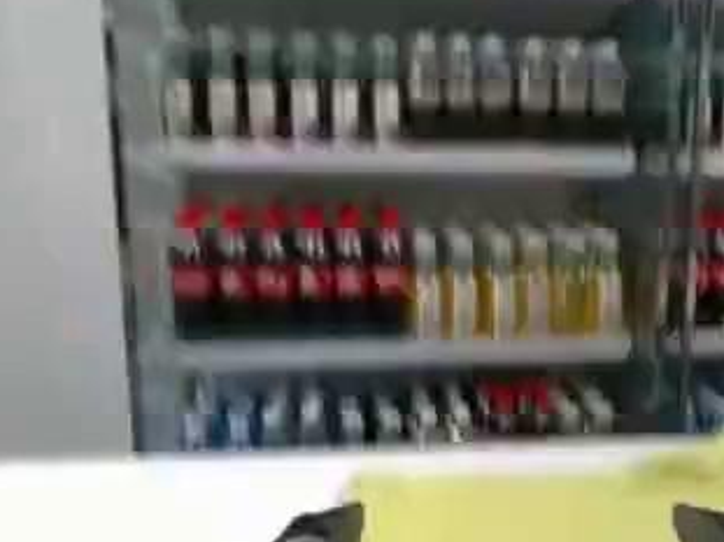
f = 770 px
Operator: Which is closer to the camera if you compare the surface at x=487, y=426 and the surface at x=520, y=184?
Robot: I'd say the surface at x=487, y=426.
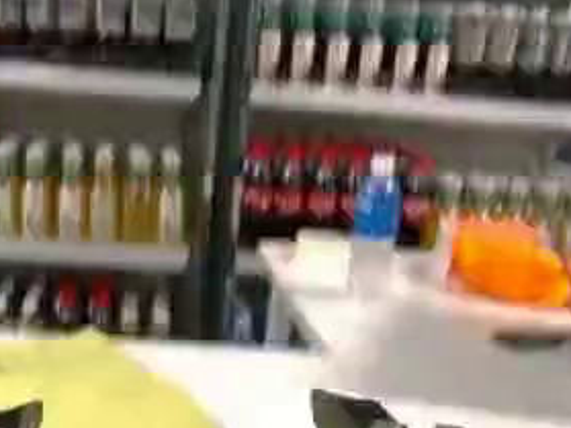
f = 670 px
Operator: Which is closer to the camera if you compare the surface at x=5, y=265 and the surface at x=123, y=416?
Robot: I'd say the surface at x=123, y=416.
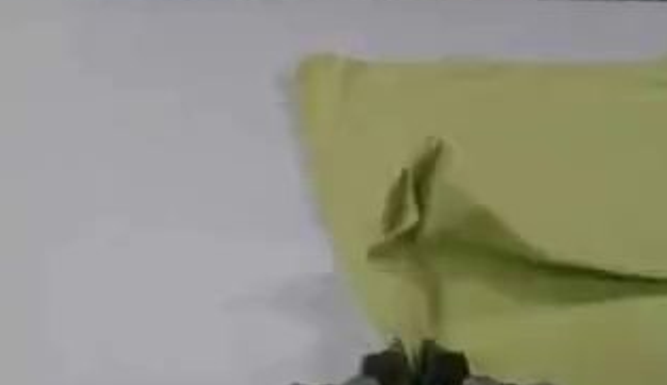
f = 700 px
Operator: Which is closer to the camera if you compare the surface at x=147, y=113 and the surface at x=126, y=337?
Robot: I'd say the surface at x=126, y=337.
